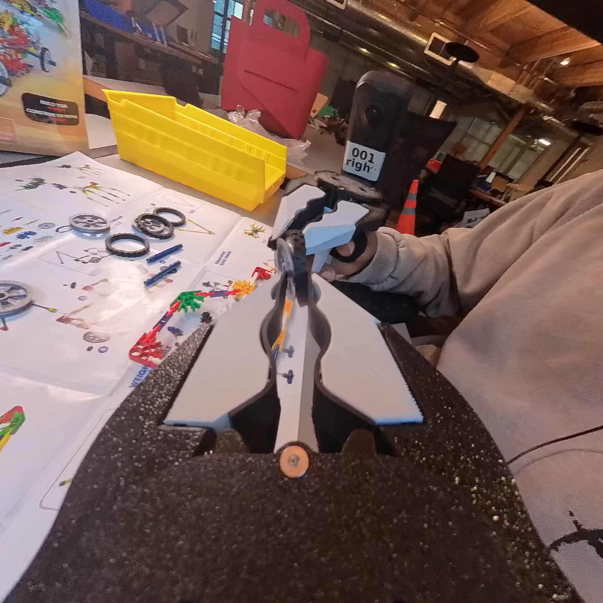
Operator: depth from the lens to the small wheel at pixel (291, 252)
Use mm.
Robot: approximately 135 millimeters
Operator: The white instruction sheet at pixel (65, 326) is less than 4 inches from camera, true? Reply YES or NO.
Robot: NO
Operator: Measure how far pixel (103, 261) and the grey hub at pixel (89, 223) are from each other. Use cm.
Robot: approximately 6.5 centimeters
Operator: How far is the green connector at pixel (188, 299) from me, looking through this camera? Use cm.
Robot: approximately 25.5 centimeters
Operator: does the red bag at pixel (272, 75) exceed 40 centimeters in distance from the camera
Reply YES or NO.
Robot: YES
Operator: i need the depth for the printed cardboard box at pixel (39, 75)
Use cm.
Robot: approximately 34.7 centimeters
